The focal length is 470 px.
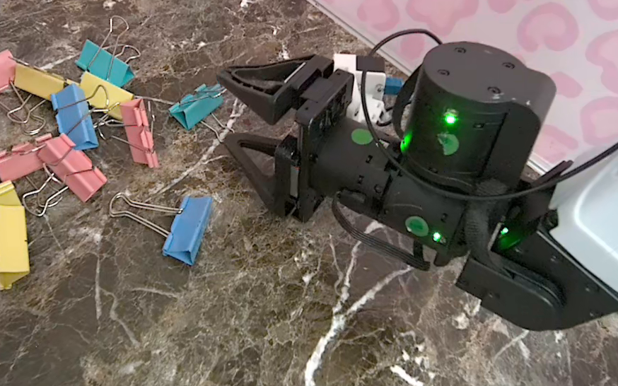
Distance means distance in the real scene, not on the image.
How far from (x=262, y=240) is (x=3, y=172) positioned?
21.0cm

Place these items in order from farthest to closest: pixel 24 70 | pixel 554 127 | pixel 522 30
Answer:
pixel 554 127 → pixel 522 30 → pixel 24 70

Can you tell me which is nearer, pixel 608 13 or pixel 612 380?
pixel 612 380

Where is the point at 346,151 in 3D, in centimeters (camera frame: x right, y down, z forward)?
(2.2, -2.6, 31.9)

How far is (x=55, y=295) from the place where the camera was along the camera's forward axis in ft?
1.064

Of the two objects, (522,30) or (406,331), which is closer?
(406,331)

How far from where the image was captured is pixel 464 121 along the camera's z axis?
256mm

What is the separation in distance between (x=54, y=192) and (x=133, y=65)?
15.7 cm

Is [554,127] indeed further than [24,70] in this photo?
Yes

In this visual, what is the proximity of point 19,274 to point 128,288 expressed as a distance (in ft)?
0.242

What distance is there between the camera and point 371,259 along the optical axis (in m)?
0.425

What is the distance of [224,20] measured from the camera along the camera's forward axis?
1.753 feet

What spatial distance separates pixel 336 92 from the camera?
323 millimetres

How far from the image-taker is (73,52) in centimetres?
44.2

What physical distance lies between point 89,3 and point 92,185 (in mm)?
232

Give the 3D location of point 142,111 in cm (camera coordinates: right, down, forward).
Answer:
(-13.5, -6.1, 36.5)

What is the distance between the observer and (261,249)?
39.6 cm

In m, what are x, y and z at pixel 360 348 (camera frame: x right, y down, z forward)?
(0.037, 0.112, 0.378)

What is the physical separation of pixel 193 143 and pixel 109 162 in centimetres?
7.7

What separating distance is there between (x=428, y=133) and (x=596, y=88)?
39.8 cm

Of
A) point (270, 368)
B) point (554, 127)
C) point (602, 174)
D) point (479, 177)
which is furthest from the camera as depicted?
point (554, 127)

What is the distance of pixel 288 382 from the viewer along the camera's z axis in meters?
0.346

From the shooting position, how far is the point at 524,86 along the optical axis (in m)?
0.259
